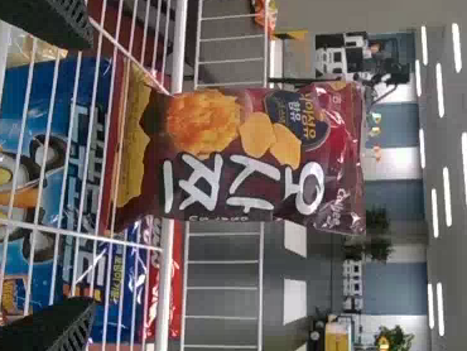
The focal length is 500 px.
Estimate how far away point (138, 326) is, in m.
0.480
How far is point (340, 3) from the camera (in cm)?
222.8
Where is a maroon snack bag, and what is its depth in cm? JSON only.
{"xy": [253, 154], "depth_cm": 42.2}
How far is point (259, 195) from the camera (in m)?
0.430
